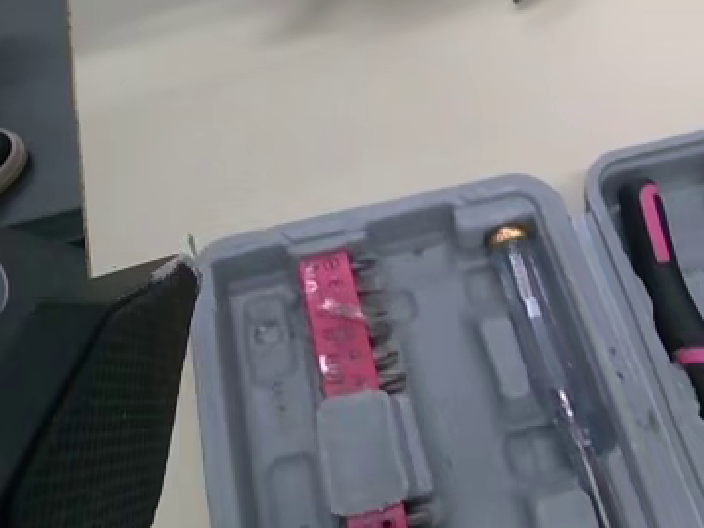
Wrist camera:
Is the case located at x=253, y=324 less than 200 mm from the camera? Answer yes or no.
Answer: No
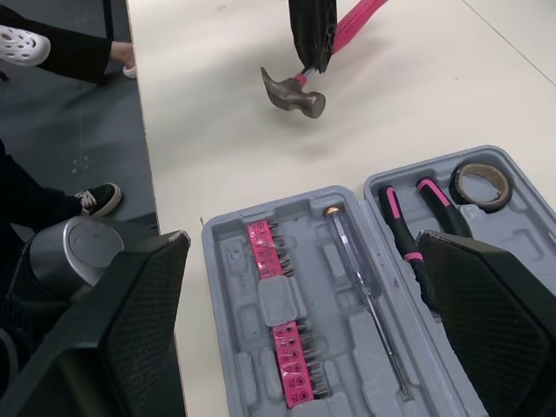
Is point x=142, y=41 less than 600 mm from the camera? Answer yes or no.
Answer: Yes
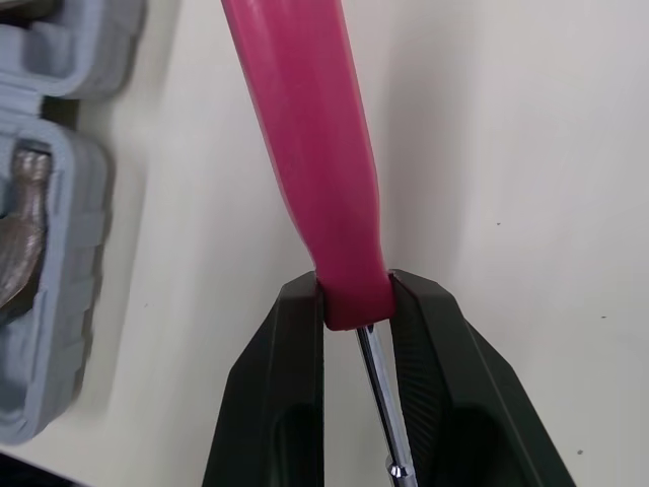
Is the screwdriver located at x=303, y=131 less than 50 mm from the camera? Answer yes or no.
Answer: No
